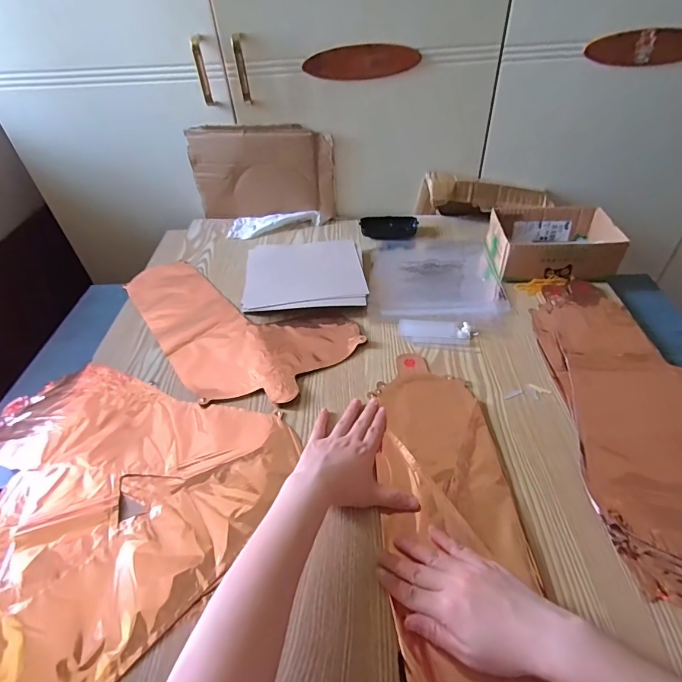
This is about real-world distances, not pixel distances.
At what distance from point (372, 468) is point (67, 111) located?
0.997 m

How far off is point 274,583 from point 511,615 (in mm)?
183

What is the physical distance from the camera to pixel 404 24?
69.2 centimetres

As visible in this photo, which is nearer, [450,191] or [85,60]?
[450,191]

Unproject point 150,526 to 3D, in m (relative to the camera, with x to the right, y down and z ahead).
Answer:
(-0.199, 0.194, 0.435)

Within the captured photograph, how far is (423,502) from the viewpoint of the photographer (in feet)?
1.421

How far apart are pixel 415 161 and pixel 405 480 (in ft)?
2.135

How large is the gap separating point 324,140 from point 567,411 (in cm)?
62.9

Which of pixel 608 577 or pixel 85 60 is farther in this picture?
pixel 85 60

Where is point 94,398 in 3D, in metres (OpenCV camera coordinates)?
(-0.333, 0.078, 0.563)

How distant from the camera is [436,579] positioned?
0.363 metres

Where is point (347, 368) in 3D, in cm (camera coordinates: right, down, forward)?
(0.9, 3.8, 57.8)

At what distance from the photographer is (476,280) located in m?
0.731

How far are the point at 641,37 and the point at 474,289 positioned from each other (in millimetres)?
483

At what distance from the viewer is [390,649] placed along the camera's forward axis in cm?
34.6

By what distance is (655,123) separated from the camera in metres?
0.832

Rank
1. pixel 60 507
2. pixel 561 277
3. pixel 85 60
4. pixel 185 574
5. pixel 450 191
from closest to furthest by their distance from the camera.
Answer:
pixel 185 574 < pixel 60 507 < pixel 561 277 < pixel 450 191 < pixel 85 60

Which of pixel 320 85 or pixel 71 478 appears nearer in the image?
pixel 71 478

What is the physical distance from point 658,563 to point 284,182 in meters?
0.818

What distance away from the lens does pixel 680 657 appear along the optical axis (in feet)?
1.099

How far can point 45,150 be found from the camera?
0.915m

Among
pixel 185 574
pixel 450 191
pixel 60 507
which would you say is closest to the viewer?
pixel 185 574

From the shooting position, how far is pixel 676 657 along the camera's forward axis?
33.5 cm
